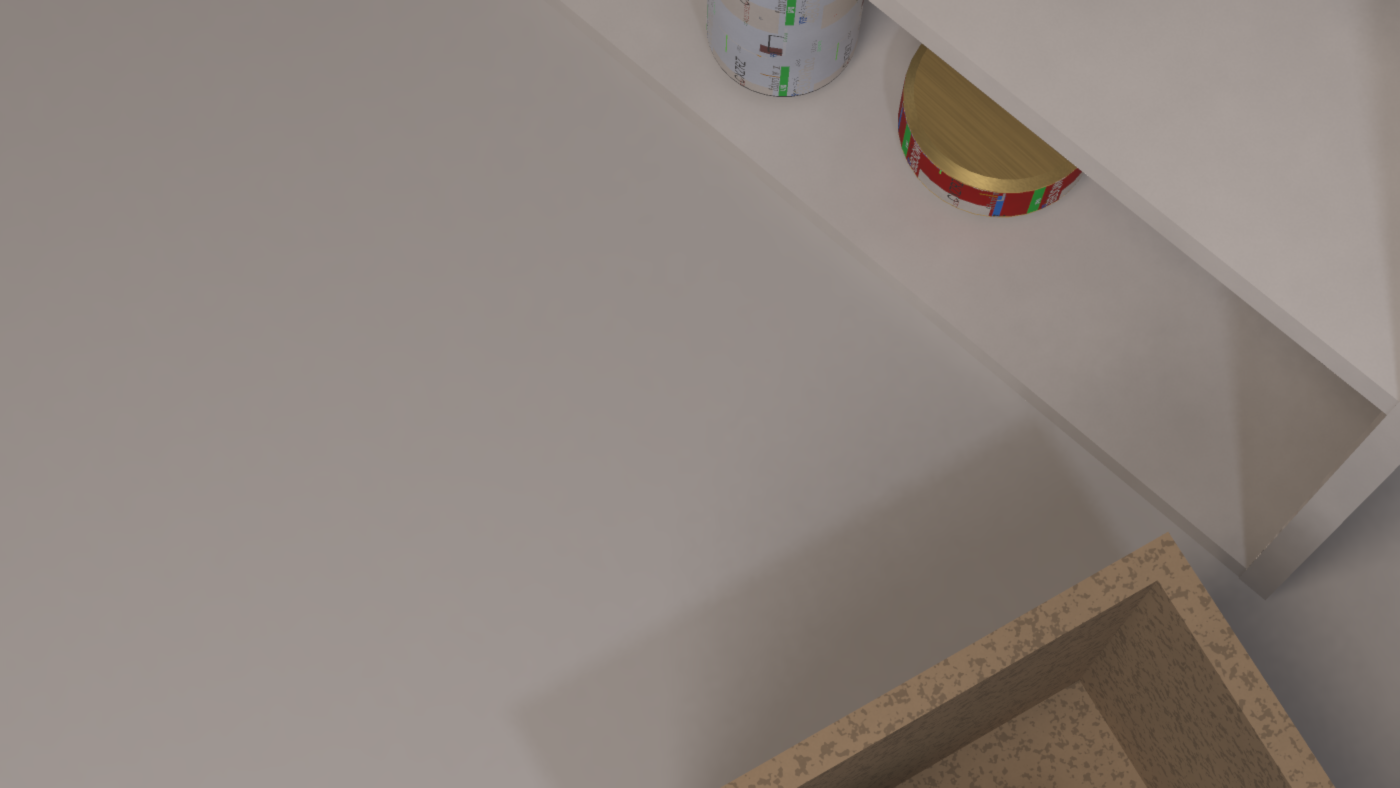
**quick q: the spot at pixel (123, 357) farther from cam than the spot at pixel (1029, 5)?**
Yes.

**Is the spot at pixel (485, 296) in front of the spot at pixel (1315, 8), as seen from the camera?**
No.

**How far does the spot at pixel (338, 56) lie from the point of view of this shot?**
106.3 cm, roughly.

